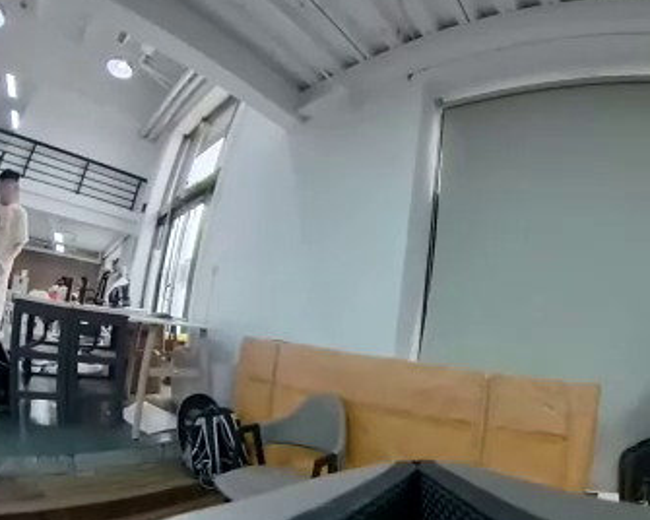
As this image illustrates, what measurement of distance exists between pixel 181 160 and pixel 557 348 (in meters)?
6.963

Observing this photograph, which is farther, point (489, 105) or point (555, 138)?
point (489, 105)

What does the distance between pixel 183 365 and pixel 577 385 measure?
224.9 centimetres

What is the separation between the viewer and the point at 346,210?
1.707 metres

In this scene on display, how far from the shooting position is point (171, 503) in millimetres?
1198

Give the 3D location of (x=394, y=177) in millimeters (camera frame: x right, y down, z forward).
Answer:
(353, -446, 1524)

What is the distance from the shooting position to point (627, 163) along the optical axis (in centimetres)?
86.6

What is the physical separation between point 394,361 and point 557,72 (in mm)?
1760

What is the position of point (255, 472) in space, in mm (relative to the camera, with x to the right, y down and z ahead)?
(-360, 907, 1112)

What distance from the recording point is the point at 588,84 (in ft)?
3.492

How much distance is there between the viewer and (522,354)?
39.75 inches

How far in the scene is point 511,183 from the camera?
124.9cm

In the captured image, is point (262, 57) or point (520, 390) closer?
point (520, 390)

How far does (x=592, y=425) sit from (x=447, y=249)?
1040 mm

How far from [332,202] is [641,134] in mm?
1702

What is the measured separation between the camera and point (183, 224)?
471.3 cm

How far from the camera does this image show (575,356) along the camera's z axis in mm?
853

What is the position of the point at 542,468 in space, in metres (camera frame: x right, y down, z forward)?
(0.710, 0.711, 0.647)

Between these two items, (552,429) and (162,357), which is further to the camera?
(162,357)

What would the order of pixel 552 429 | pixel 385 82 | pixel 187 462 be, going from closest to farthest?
pixel 552 429
pixel 187 462
pixel 385 82

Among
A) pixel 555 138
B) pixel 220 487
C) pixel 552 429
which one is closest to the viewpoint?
pixel 552 429

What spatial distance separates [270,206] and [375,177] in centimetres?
96.0

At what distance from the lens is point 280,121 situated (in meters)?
2.345
